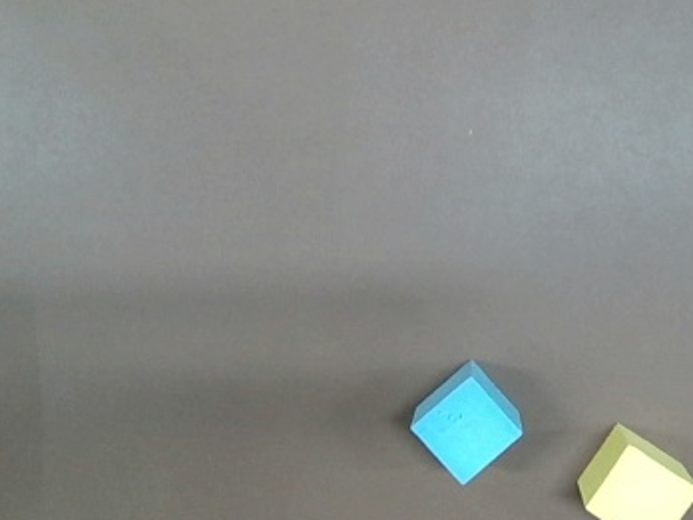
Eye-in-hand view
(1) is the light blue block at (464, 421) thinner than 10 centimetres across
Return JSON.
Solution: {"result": true}
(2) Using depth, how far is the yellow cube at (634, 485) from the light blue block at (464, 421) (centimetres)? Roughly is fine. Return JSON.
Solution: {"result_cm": 13}
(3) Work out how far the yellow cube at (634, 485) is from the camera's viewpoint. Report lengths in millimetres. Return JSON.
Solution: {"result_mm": 567}
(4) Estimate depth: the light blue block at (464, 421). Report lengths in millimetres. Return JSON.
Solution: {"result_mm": 570}
